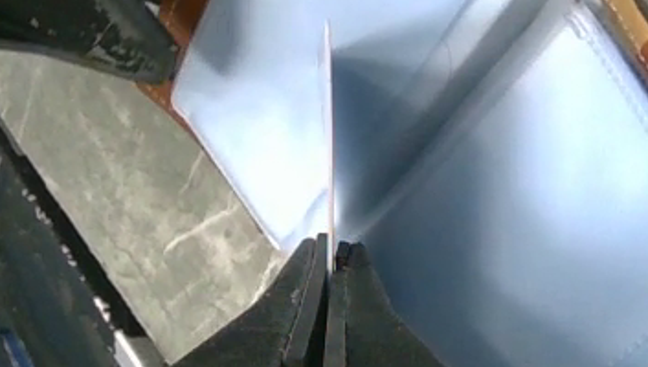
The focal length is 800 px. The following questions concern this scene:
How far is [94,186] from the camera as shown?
28.1 cm

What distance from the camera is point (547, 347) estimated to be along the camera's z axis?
141 millimetres

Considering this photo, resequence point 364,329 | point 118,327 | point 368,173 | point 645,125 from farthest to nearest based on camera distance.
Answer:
point 118,327 → point 368,173 → point 645,125 → point 364,329

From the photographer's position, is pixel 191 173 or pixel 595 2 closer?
pixel 595 2

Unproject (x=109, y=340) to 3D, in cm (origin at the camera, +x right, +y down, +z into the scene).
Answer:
(-7.3, 5.4, 27.9)

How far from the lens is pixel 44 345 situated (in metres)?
0.316

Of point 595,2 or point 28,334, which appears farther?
point 28,334

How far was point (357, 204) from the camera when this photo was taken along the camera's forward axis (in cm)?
17.0

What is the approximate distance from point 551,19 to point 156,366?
17.9 centimetres

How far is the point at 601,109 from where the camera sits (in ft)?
0.427

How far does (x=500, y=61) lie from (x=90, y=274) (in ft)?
0.633

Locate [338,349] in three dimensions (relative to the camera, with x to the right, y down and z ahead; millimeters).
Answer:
(2, 19, 91)

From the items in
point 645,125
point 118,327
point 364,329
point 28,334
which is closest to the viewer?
point 364,329

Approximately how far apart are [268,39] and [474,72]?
0.054 m

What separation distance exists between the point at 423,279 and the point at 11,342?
0.232m

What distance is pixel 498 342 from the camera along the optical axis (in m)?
0.148

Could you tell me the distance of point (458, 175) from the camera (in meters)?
0.152

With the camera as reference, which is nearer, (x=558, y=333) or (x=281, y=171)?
(x=558, y=333)

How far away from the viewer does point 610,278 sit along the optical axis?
0.132m

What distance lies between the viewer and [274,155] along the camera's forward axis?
18.6cm

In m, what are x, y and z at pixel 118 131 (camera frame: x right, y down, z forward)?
(-0.068, -0.017, 0.267)

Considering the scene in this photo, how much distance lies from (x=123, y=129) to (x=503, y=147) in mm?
155
